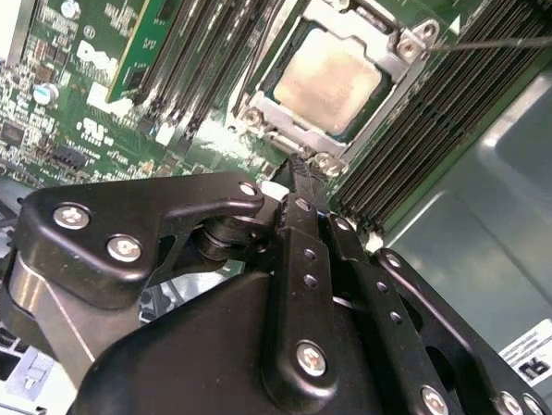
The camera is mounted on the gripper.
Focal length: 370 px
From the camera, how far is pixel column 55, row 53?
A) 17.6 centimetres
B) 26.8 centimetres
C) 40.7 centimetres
A

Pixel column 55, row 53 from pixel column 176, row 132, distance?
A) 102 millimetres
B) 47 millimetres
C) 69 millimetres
C

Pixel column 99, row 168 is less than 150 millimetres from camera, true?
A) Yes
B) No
B

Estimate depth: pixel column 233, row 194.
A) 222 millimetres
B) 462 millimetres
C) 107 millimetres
C

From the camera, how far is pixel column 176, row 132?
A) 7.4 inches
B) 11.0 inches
A

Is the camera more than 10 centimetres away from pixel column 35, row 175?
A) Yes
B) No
A

